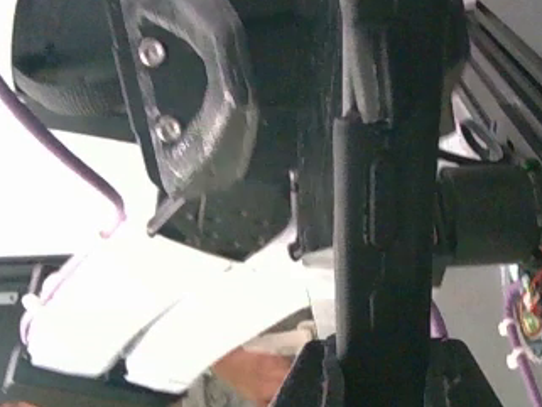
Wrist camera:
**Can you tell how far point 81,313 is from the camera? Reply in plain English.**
Measured from the camera, point 81,313 is 0.438 m away.

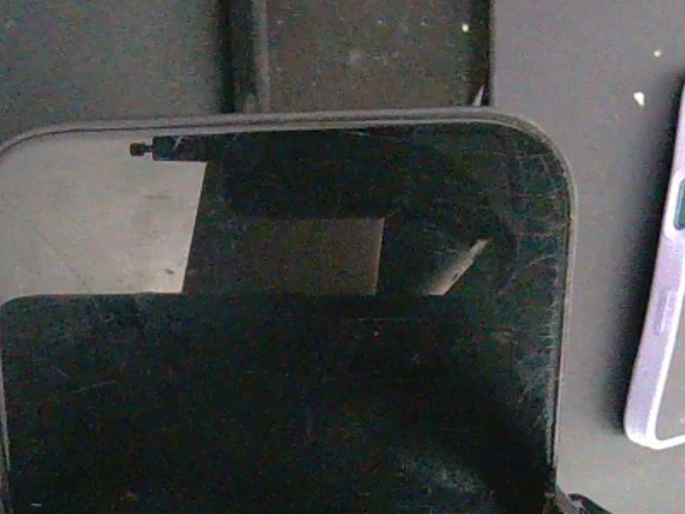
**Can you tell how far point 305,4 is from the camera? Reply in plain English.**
Measured from the camera, point 305,4 is 0.155 m away.

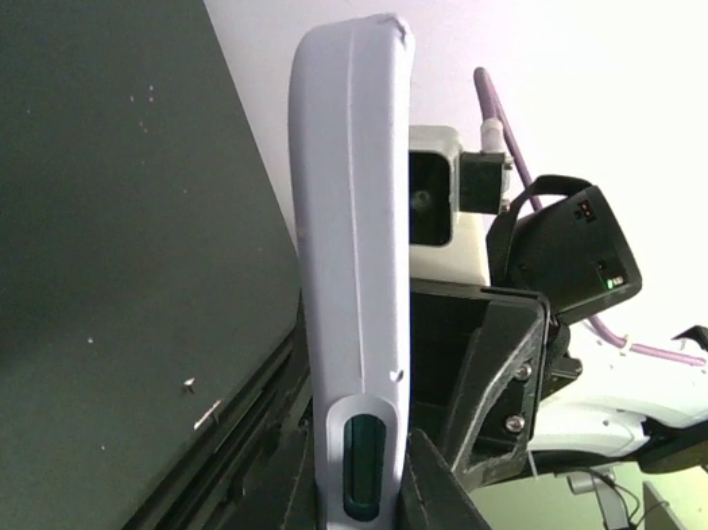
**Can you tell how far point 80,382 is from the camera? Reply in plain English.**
Measured from the camera, point 80,382 is 0.289 m away.

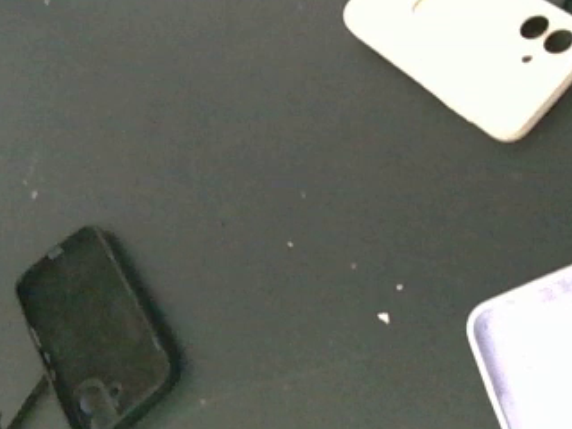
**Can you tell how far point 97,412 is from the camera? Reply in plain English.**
Measured from the camera, point 97,412 is 0.439 m away.

